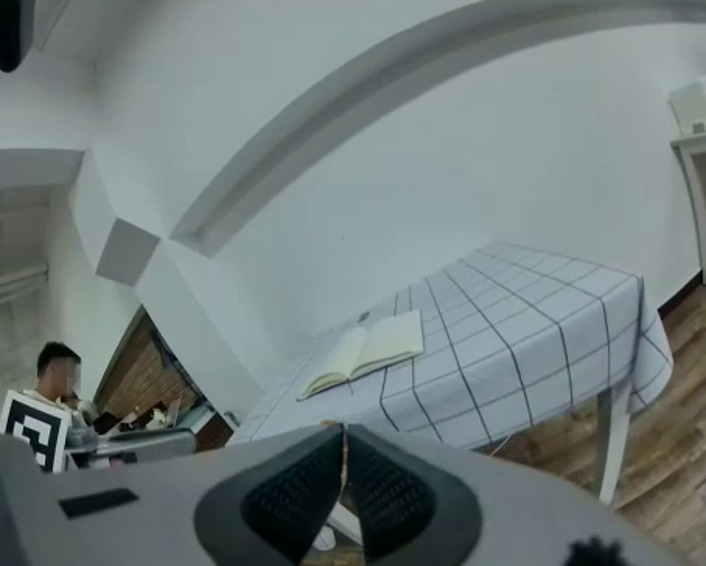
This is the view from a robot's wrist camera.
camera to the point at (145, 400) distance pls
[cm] About 146.9 cm.
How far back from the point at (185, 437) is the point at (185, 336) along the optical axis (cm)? Something like 72.0 cm.
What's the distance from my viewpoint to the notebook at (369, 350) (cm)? About 45.6 cm.
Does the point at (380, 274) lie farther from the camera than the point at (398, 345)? Yes
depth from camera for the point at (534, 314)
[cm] 27.2 cm or so.
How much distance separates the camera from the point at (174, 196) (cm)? It's 78.4 cm away.
